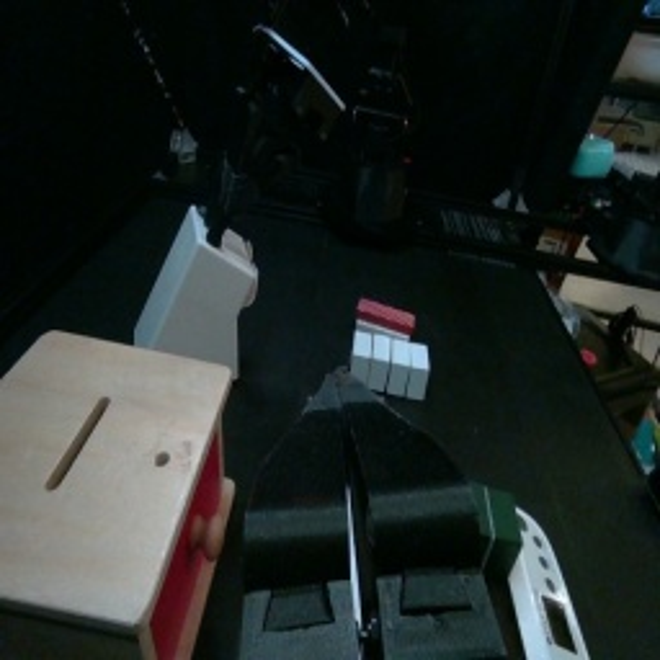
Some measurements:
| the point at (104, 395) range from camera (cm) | 25 |
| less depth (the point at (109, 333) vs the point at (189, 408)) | point at (189, 408) |
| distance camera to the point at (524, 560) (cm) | 30 |
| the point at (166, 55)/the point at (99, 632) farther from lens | point at (166, 55) |
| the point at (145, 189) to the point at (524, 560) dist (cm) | 70 |
